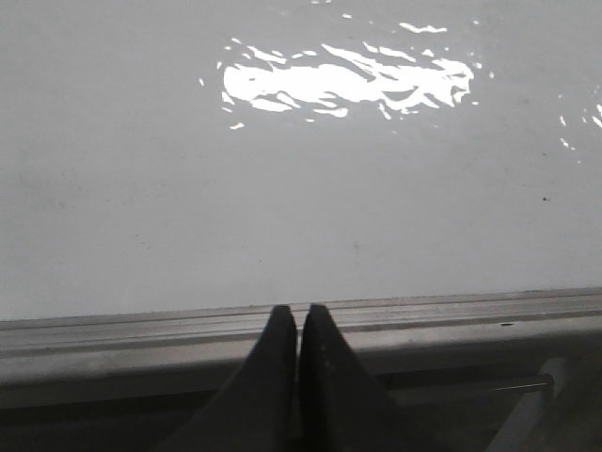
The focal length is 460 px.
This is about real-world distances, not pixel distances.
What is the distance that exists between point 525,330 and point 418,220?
6.3 centimetres

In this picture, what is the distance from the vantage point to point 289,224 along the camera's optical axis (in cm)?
19.5

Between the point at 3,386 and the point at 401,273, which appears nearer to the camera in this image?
the point at 3,386

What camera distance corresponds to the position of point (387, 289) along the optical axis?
19.3 centimetres

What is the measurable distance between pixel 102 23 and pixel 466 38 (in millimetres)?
165

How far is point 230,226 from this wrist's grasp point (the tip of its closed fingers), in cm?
8.5

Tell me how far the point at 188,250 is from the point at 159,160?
0.039 meters

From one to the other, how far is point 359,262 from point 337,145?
53 millimetres

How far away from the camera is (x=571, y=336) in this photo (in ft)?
0.662

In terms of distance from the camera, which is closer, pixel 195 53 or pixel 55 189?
pixel 55 189

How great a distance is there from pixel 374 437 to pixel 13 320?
15.0 cm

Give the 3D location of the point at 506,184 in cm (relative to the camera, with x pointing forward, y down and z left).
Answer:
(21.1, -1.0, -9.3)

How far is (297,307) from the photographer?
0.185m

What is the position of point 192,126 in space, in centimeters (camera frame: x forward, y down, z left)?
(19.8, -3.4, 4.7)

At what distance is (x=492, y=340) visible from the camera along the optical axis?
19.3 centimetres

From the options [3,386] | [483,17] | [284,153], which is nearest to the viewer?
[3,386]

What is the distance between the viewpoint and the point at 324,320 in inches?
4.02

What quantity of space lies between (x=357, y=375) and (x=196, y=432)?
3.1cm

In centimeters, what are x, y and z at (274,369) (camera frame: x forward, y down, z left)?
(8.2, 2.9, 0.5)

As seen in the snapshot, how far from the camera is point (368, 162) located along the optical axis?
208 mm

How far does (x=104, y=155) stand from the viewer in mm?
188

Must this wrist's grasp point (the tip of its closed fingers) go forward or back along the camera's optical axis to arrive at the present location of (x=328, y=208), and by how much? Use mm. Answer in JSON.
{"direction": "forward", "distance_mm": 78}

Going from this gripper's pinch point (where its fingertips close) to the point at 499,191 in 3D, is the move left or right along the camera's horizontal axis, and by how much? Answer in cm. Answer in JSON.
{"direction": "right", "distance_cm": 8.9}

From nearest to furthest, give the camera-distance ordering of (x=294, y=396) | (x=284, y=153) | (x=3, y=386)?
(x=294, y=396), (x=3, y=386), (x=284, y=153)

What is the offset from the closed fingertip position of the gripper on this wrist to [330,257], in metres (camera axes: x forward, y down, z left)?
(0.077, -0.012, -0.013)

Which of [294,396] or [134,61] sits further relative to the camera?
[134,61]

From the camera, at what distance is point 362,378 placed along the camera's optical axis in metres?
0.082
